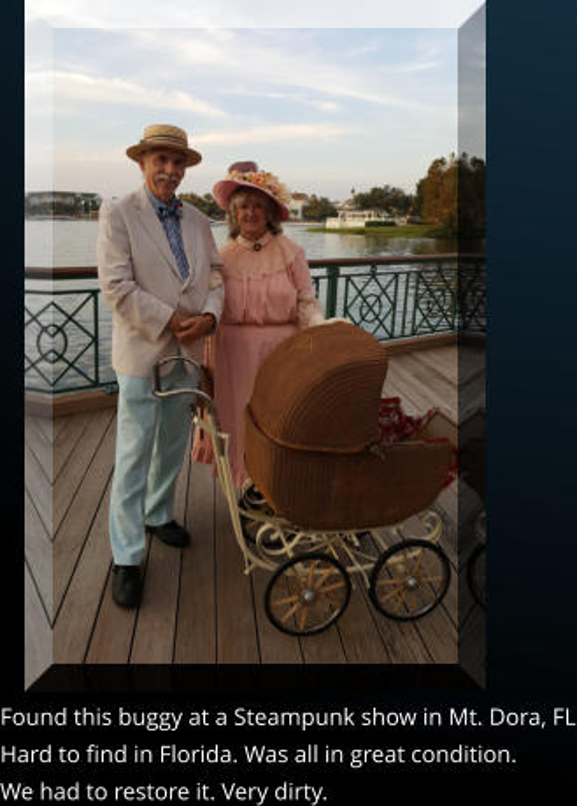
the elderly woman physical width:
1.2 ft
the elderly man major axis length:
5.8 ft
camera-to-elderly woman distance:
10.4 ft
